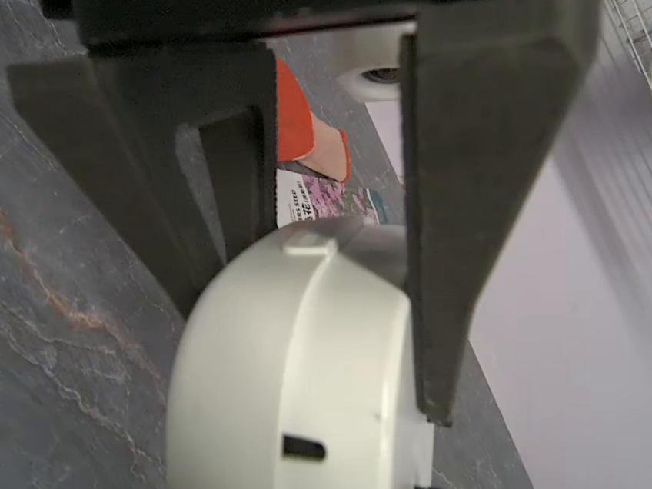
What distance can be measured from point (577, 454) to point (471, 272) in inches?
25.85

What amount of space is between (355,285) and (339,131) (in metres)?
0.450

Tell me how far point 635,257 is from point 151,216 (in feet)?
1.941

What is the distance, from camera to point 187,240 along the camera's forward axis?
0.106 m

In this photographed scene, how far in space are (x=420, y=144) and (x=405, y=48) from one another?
0.045ft

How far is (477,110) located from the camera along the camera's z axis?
0.072 meters

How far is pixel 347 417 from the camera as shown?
3.40 inches

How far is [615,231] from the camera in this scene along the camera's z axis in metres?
0.572

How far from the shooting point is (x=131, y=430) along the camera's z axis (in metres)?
0.258

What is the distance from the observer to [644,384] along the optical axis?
23.23 inches

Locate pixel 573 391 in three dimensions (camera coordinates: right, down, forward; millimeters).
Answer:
(289, 161, 625)

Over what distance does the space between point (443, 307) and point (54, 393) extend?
211 mm

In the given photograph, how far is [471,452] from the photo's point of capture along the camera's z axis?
0.539 metres

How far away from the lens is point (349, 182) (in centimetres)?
52.7

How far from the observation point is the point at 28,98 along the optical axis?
9.4cm

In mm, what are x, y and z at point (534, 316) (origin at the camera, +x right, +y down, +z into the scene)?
(245, 79, 625)

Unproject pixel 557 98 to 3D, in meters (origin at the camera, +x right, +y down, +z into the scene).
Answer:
(0.029, -0.017, 0.068)
